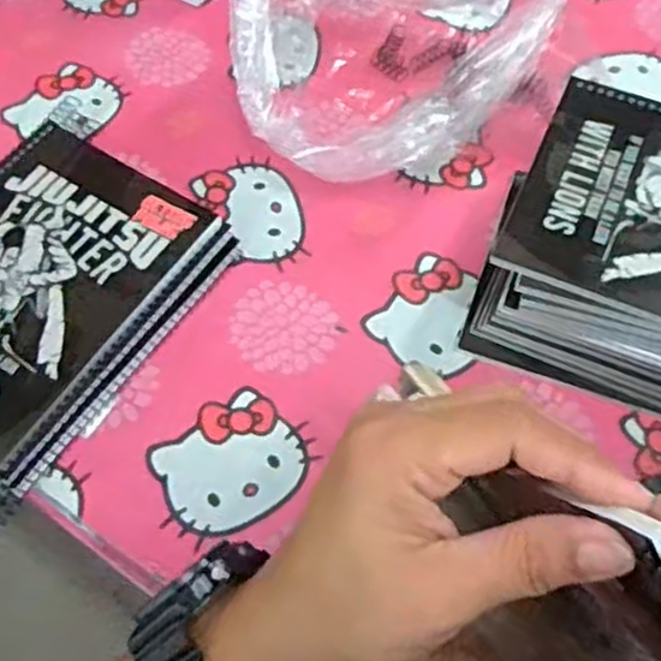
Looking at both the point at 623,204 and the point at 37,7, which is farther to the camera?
the point at 37,7

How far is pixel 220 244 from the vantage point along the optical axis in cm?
51.2

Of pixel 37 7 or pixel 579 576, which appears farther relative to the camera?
pixel 37 7

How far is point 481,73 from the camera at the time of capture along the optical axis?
0.467m

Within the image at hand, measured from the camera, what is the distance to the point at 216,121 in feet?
1.943

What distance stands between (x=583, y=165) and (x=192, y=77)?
31.0 cm

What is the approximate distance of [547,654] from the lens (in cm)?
41.3

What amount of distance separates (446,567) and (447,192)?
36.6 cm

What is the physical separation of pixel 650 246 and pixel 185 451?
282 mm

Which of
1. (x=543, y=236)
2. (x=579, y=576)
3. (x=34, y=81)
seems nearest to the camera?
(x=579, y=576)

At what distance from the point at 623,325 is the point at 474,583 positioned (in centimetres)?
24.7

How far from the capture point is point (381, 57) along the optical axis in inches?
24.01

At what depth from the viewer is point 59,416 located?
1.499 feet

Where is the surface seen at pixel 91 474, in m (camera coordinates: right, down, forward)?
(-0.134, 0.080, 0.468)

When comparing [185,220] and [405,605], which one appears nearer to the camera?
[405,605]

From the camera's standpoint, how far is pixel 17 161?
52.8cm

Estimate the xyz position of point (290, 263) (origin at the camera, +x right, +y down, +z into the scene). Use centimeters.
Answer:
(-2.6, -4.4, 53.0)

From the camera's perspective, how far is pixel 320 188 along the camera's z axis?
22.14 inches

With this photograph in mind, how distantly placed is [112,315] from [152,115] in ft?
0.625

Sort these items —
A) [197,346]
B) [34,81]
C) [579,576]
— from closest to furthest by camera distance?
[579,576]
[197,346]
[34,81]

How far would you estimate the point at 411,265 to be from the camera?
0.529 meters

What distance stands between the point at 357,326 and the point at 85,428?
0.563ft

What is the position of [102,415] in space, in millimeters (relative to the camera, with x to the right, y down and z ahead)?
(-132, 48, 480)
